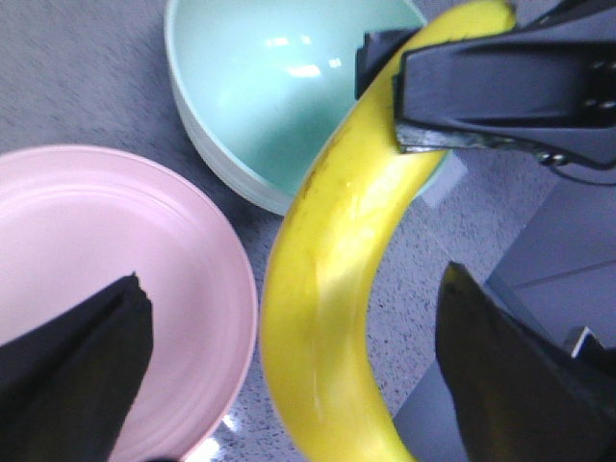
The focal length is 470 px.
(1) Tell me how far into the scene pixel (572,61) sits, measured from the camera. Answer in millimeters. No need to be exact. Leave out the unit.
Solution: 152
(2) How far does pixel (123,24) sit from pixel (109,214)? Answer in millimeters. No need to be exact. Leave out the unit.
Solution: 155
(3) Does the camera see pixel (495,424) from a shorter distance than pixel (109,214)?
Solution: yes
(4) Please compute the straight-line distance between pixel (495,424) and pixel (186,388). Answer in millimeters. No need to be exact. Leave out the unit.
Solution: 235
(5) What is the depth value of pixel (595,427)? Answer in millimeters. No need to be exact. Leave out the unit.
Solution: 63
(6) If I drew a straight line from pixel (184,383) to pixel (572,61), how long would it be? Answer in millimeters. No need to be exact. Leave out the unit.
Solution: 257
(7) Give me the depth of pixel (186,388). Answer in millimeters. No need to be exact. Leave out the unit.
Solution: 284
